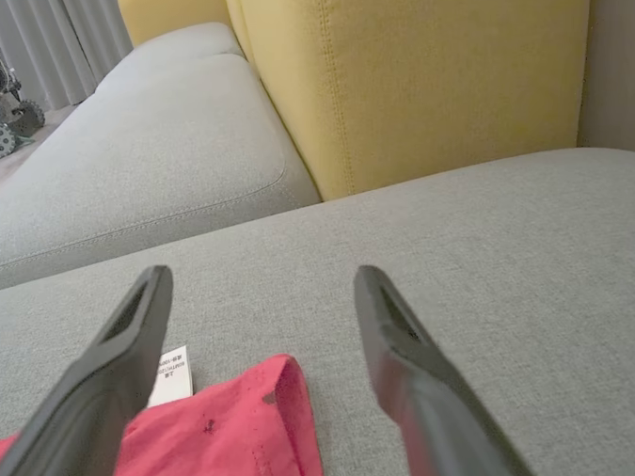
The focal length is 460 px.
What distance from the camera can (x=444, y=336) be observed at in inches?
10.54

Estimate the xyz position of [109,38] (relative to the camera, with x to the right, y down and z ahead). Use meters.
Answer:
(-1.508, -1.460, 3.229)

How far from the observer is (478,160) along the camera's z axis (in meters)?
0.57

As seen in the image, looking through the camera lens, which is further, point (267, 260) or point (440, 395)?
point (267, 260)

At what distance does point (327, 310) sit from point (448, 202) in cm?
16.3

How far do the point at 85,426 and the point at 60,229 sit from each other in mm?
611

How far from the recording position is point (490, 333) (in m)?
0.27

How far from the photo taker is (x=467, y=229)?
1.177ft

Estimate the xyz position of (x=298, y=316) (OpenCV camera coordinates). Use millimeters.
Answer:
(-12, 51, 298)

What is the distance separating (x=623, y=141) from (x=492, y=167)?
0.616ft

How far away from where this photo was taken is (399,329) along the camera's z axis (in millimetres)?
94

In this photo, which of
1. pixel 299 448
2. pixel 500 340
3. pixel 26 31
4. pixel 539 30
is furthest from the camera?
pixel 26 31

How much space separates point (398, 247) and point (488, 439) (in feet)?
0.93

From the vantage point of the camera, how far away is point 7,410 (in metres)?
0.27

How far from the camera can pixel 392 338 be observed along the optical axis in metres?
0.09

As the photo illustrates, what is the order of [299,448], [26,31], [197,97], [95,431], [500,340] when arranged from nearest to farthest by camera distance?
1. [95,431]
2. [299,448]
3. [500,340]
4. [197,97]
5. [26,31]

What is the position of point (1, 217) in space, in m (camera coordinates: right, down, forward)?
(-0.470, -0.030, 0.639)

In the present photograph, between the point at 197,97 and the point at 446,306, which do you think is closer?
the point at 446,306

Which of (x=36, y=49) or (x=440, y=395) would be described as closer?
(x=440, y=395)

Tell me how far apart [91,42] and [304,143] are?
3.28m

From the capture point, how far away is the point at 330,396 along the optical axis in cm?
24.4

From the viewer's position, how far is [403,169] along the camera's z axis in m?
0.57

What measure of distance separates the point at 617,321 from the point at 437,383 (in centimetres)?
22.8
